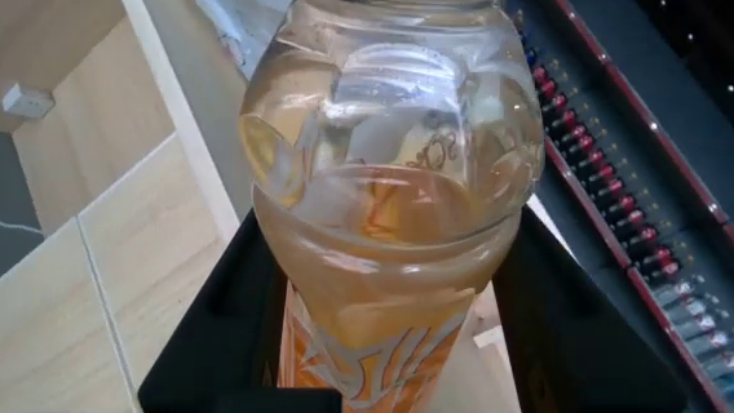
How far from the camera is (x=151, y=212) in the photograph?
274mm

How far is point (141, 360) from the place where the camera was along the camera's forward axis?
27.6 cm

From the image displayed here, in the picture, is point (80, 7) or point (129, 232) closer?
point (129, 232)

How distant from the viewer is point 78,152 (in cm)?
122.4

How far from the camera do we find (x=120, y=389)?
0.284 metres

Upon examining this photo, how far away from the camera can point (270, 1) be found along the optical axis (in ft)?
1.904

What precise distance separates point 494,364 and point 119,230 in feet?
1.651

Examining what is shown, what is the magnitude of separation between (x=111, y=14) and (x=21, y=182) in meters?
0.592

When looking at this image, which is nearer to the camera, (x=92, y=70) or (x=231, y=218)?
(x=231, y=218)

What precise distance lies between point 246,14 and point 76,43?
871mm

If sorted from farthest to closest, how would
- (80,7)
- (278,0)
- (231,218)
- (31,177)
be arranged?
(31,177)
(80,7)
(278,0)
(231,218)

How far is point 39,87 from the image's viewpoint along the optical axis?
1.156 metres

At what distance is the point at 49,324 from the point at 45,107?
1.183m

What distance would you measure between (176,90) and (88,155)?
1119 mm

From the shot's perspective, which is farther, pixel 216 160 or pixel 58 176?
pixel 58 176

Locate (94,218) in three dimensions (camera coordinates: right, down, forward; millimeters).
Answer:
(-197, 9, 301)

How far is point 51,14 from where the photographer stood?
3.301 ft

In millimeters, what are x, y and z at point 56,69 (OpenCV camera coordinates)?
(-856, -379, 1137)

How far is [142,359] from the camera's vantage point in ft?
0.903

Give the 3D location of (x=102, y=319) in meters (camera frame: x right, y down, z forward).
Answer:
(-0.187, 0.080, 0.294)

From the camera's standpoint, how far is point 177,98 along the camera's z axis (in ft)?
1.007

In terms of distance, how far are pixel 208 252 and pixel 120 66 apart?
1.178 metres

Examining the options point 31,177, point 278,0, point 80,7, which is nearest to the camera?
point 278,0
